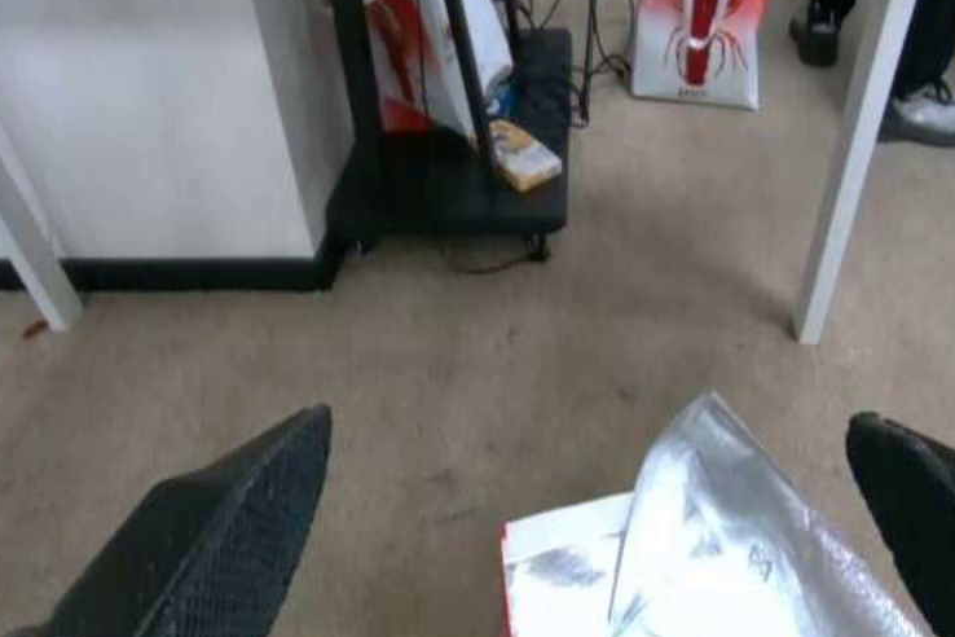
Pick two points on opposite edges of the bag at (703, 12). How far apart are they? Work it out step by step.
Real size ~ 25.6 cm
Edges: (638, 5), (760, 18)
Size in pixels = sqrt((760 - 638)**2 + (18 - 5)**2) = 123 px
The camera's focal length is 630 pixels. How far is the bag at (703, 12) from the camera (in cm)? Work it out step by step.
Distance = focal length * real size / size in pixels = 630 * 25.6 / 123 = 131.1 cm
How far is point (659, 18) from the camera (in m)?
1.354
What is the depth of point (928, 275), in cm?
105.5
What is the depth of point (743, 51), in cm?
134.2
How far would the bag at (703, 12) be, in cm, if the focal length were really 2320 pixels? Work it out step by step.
Distance = focal length * real size / size in pixels = 2320 * 25.6 / 123 = 482.9 cm
